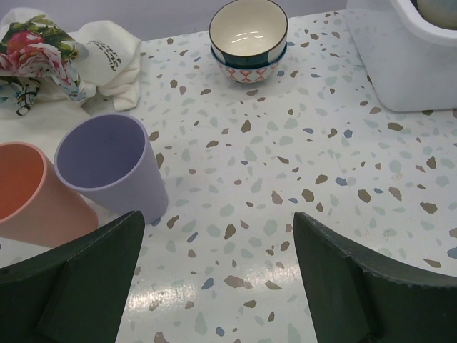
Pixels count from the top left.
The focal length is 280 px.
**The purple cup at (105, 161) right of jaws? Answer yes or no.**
No.

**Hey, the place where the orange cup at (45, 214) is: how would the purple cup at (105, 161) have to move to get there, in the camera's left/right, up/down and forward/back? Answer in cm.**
2.9 to the left, then 5.1 down, then 5.9 back

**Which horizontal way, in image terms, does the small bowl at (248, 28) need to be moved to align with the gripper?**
left

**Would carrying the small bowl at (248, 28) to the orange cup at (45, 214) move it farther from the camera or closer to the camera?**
closer

